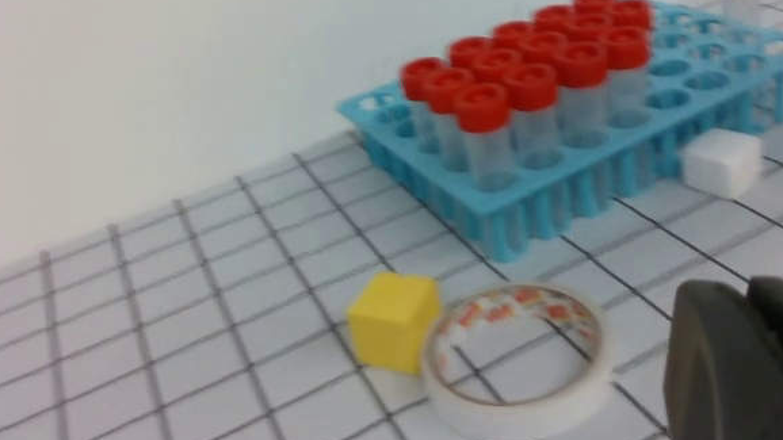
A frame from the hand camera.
the yellow cube aperture needed:
4 centimetres
the cap located at column 481, row 107 grip opening:
3 centimetres
distance camera to the cap located at column 481, row 107:
42 centimetres
camera range to the yellow cube:
39 centimetres
dist the cap located at column 481, row 107 to the yellow cube located at column 392, row 317:
11 centimetres
